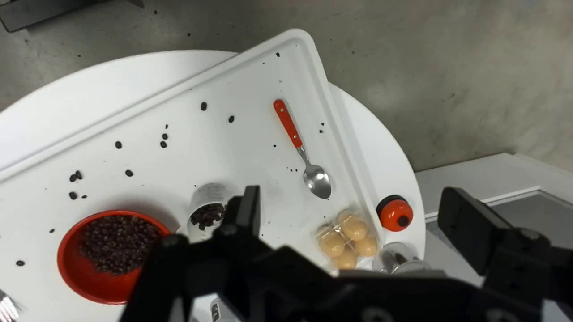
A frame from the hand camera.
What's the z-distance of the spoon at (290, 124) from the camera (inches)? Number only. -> 21.3
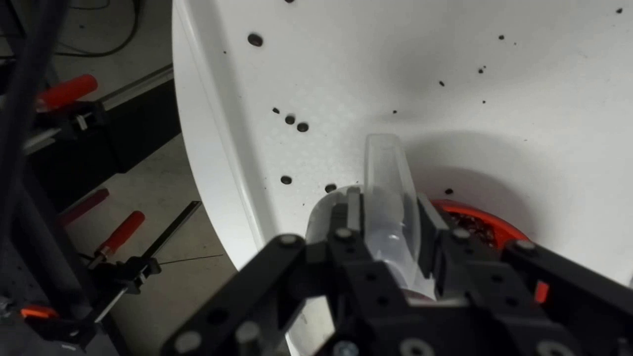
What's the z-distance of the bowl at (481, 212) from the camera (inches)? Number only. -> 11.0
